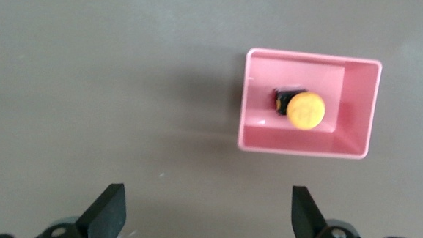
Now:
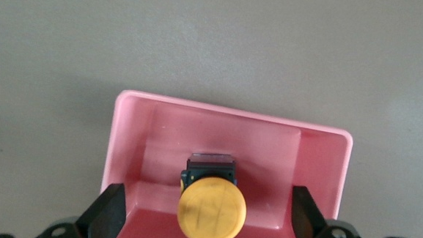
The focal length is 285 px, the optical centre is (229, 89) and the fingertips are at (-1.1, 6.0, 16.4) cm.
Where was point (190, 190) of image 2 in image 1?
[294, 99]
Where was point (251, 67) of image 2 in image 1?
[308, 27]
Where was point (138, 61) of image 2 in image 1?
[235, 31]
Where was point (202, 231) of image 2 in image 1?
[302, 120]
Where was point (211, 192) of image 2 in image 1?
[306, 99]
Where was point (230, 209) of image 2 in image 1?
[316, 107]
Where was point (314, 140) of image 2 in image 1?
[355, 70]
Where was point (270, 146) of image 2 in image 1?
[324, 79]
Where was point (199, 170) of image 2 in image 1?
[288, 93]
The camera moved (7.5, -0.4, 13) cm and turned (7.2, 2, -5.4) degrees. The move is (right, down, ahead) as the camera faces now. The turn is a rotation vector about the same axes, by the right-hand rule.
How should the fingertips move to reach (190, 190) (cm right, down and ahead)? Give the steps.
Match in image 1: (294, 99)
Lens distortion: small
With the camera's turn undone = (294, 99) rotated by (-7.2, -2, 5.4) degrees = (281, 141)
Parallax in x = 281 − 190 = 91 px
Pixels from centre = 281 − 229 = 52 px
Depth = (focal length × move right − pixels from centre × move ahead) / parallax = (285 × 7.5 − 52 × 13) / 91 = (2137.5 − 676) / 91 = 1461.5 / 91 = 16.1 cm
Right of the camera = (x − centre x) × depth / focal length = (190 − 229) × 16.1 / 285 = -2.2 cm
Down from the camera = (y − centre y) × depth / focal length = (190 − 89) × 16.1 / 285 = 5.7 cm
From the fingertips = (right, down, depth) − fingertips = (-2.2, 5.7, 16.1) − (-1.1, 6.0, 16.4) = (-1.1, -0.3, -0.3) cm
Between the fingers? yes
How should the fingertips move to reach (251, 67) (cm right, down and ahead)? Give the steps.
Match in image 1: (308, 27)
Lens distortion: small
With the camera's turn undone = (308, 27) rotated by (-7.2, -2, 5.4) degrees = (300, 71)
Parallax in x = 300 − 251 = 49 px
Pixels from centre = 300 − 229 = 71 px
Depth = (focal length × move right − pixels from centre × move ahead) / parallax = (285 × 7.5 − 71 × 13) / 49 = (2137.5 − 923) / 49 = 1214.5 / 49 = 24.8 cm
Right of the camera = (x − centre x) × depth / focal length = (251 − 229) × 24.8 / 285 = 1.9 cm
Down from the camera = (y − centre y) × depth / focal length = (67 − 89) × 24.8 / 285 = -1.9 cm
From the fingertips = (right, down, depth) − fingertips = (1.9, -1.9, 24.8) − (-1.1, 6.0, 16.4) = (3.0, -7.9, 8.4) cm
Between the fingers? no
